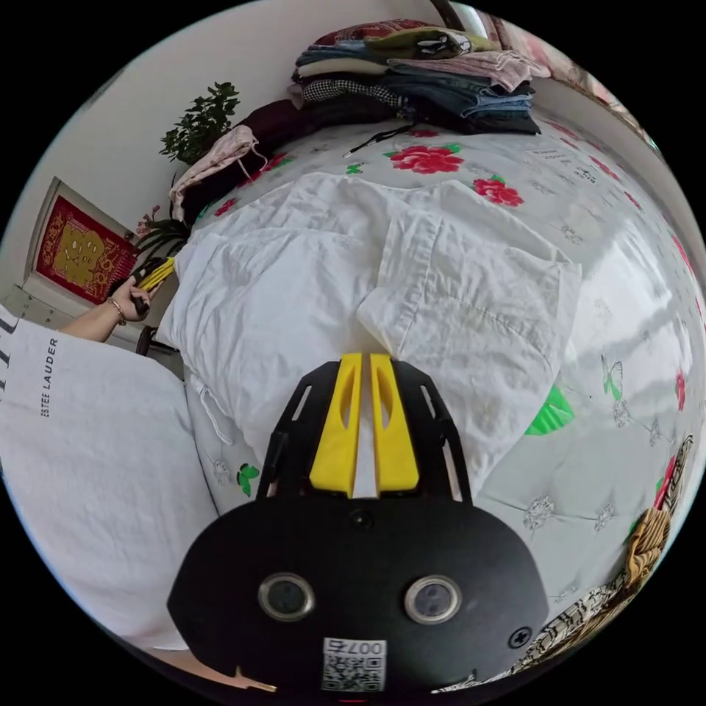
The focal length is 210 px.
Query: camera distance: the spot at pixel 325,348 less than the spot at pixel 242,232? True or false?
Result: true
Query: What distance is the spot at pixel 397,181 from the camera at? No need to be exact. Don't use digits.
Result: thirty-five centimetres
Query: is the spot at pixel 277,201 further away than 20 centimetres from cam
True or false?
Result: true
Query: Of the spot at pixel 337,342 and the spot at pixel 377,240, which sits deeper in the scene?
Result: the spot at pixel 377,240
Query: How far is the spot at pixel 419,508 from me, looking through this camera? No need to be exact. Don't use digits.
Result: five centimetres
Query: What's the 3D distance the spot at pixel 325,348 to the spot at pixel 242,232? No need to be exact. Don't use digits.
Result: forty-one centimetres
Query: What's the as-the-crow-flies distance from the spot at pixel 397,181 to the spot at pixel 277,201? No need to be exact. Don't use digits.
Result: twenty-nine centimetres
